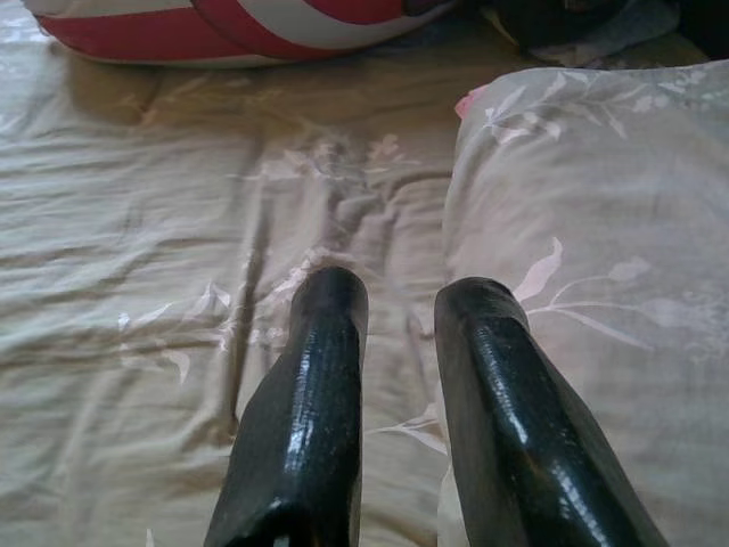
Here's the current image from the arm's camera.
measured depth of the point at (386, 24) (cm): 59.1
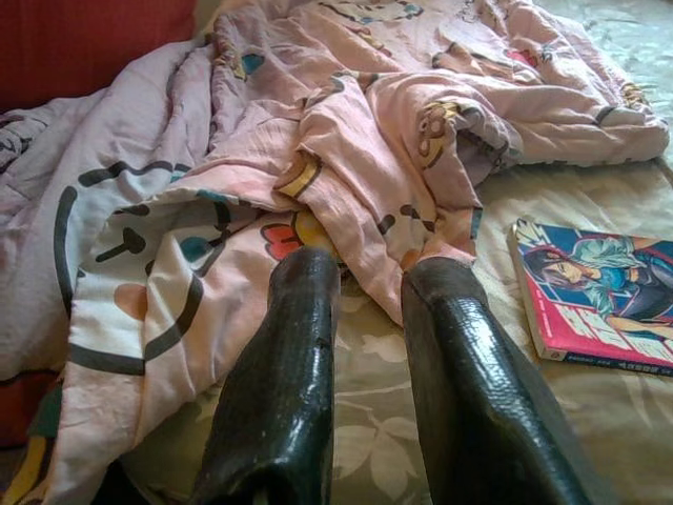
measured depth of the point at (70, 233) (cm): 28.5
